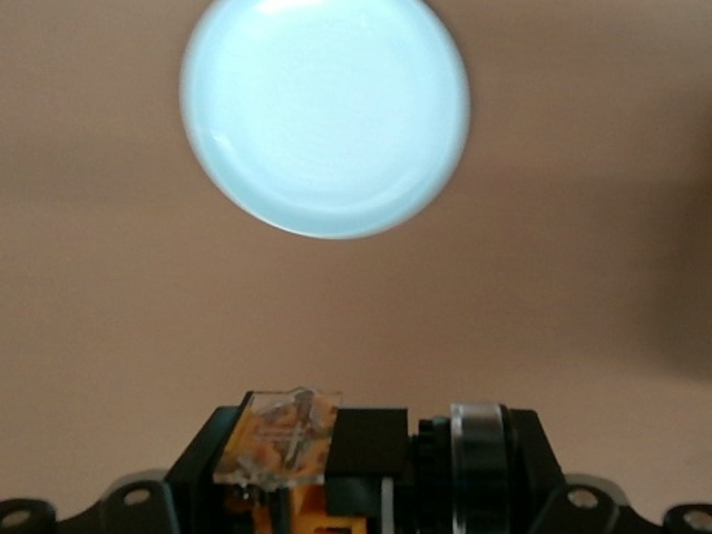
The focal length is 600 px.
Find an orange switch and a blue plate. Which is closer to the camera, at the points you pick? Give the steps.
Orange switch: at (312, 531), depth ≈ 12.0 cm
Blue plate: at (326, 96), depth ≈ 41.1 cm
Compare the depths: 12.0 < 41.1
Closer to the camera: orange switch
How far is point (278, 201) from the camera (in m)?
0.43
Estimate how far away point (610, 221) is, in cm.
45.2
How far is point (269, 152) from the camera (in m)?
0.42
